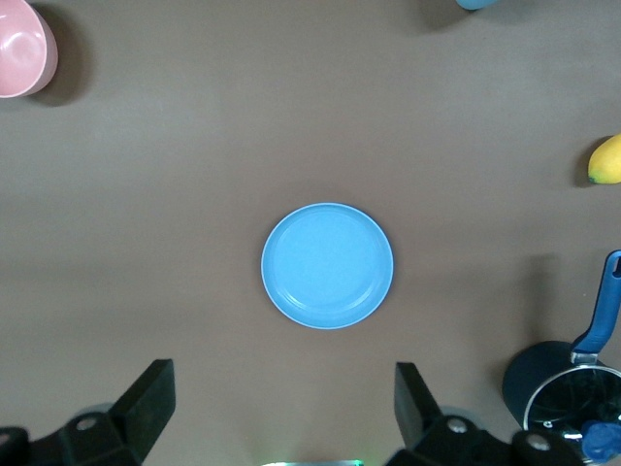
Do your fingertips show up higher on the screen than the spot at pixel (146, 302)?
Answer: no
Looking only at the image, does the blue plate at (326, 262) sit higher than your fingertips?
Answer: yes
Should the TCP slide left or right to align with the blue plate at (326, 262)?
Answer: right
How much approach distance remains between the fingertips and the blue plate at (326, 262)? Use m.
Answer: 0.411 meters
